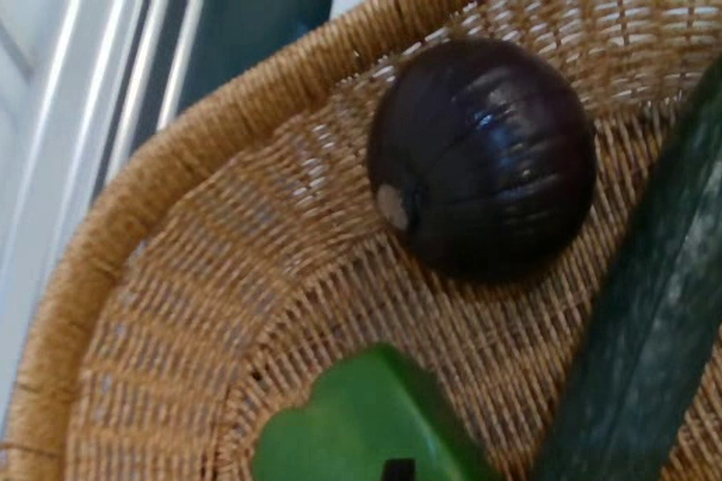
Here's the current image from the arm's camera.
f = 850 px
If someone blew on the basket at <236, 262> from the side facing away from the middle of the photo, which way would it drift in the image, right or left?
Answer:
Right.
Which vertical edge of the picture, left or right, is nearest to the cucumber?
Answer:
Right.
